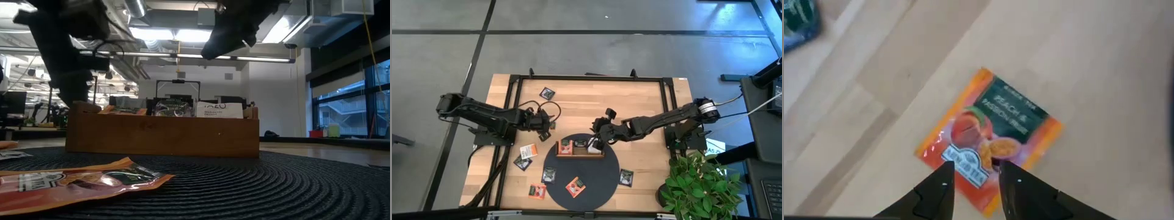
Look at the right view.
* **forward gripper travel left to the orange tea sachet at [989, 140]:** 3.7 cm
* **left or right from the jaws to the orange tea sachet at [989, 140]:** right
